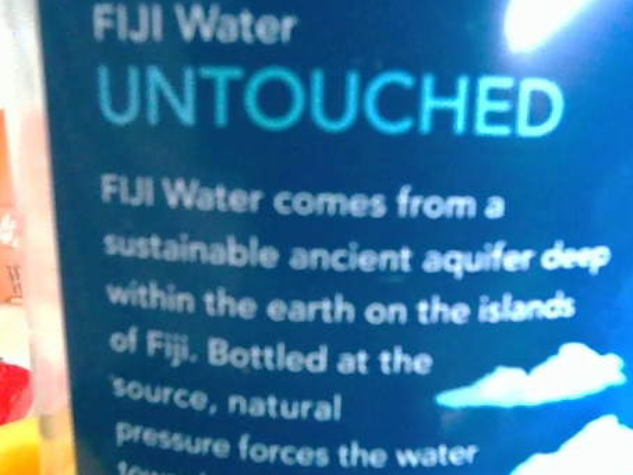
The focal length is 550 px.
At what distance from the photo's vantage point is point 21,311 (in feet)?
0.972

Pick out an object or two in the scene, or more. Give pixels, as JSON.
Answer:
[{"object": "blue-labelled clear plastic bottle", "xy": [365, 224]}]

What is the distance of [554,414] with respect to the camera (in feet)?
0.134

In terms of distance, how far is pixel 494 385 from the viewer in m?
0.040

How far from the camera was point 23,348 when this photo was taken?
0.286 metres

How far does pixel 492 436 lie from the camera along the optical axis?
3.9cm

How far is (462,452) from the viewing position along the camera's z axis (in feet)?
0.130
